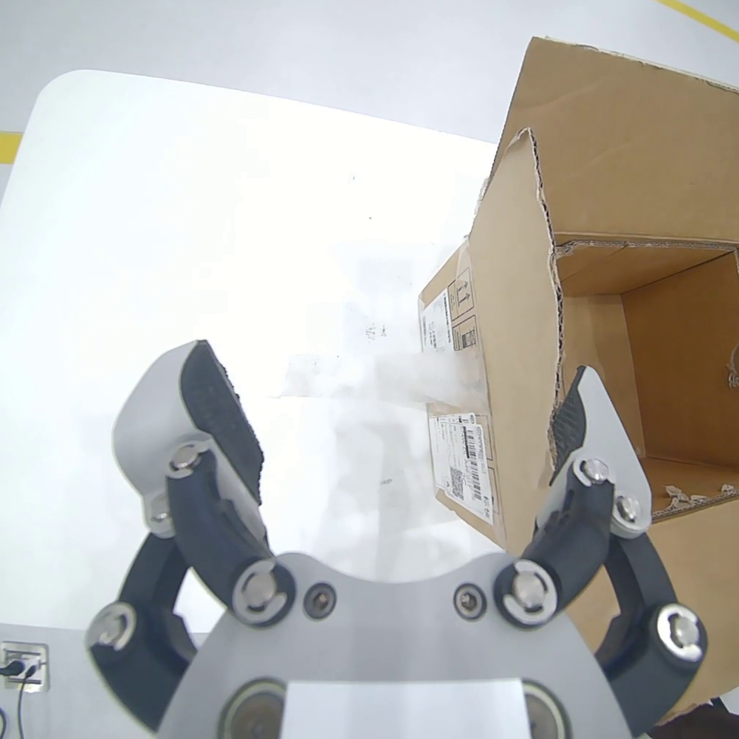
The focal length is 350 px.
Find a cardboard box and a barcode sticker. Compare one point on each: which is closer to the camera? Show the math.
Cardboard box: at (633, 182), depth: about 26.1 cm
Barcode sticker: at (459, 455), depth: about 29.2 cm
Compare the depths: 26.1 < 29.2
Answer: cardboard box
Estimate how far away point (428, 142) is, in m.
0.452
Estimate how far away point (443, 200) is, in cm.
44.6
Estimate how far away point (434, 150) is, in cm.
45.3
